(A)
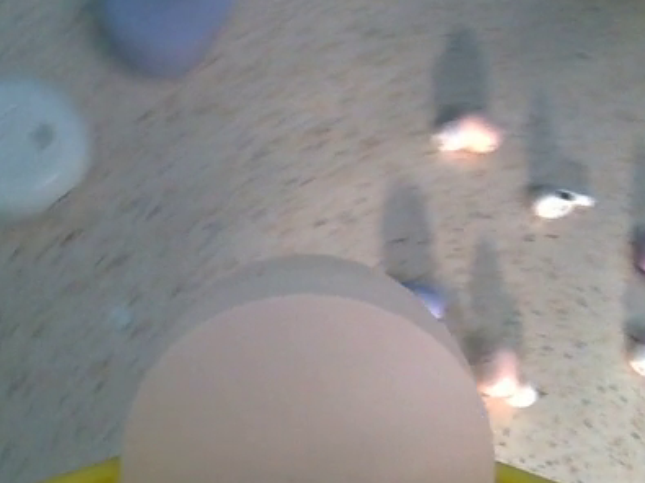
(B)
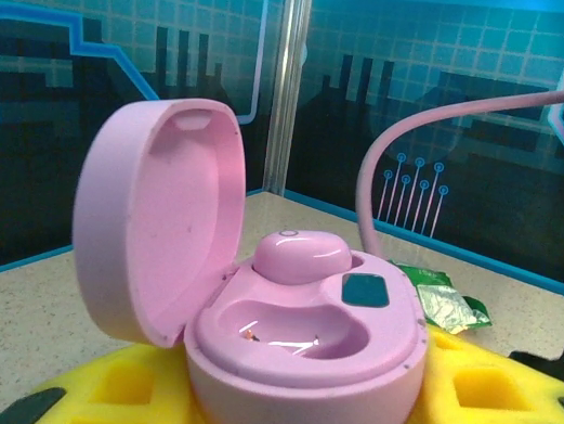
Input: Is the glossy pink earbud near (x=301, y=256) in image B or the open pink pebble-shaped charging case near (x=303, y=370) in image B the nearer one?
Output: The open pink pebble-shaped charging case.
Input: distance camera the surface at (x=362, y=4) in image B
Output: Somewhere near 77.0 centimetres.
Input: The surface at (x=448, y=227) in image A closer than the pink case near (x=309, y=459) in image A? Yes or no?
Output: no
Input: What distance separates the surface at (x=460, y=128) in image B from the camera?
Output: About 72.2 centimetres.
